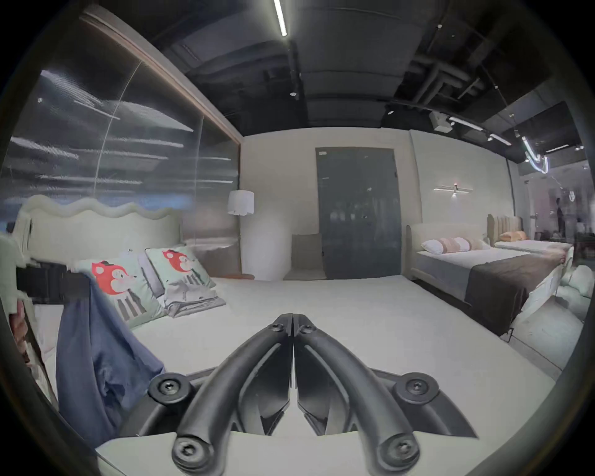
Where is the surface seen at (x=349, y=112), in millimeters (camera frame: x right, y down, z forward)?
(848, -2054, 2315)

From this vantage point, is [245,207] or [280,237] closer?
[245,207]

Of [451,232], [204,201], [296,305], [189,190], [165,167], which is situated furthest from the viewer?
[451,232]

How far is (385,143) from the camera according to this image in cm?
263.8

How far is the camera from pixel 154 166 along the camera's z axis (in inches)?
45.29

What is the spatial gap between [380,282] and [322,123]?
2804 millimetres

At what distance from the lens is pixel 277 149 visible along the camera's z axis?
113.76 inches

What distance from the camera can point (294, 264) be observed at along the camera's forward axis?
82.50 inches

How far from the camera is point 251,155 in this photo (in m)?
2.955

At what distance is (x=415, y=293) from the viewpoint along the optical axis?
0.854m

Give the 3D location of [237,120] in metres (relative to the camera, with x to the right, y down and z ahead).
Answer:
(-1.241, -2.455, 2.978)

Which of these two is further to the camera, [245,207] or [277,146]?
[277,146]

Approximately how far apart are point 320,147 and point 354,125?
78.5 centimetres

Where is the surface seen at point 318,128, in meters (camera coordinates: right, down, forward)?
(0.382, -2.006, 2.772)

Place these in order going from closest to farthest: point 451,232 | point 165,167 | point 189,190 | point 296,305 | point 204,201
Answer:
point 296,305
point 165,167
point 189,190
point 204,201
point 451,232

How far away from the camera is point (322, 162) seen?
280.8 cm

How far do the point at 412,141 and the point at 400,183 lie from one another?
3.187 feet

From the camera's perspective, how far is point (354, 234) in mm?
2808

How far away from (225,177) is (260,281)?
6.441ft

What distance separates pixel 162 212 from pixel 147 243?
1.222 ft

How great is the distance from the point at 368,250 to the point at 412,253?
0.771m

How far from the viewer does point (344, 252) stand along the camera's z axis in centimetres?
284.1

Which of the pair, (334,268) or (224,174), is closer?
(224,174)
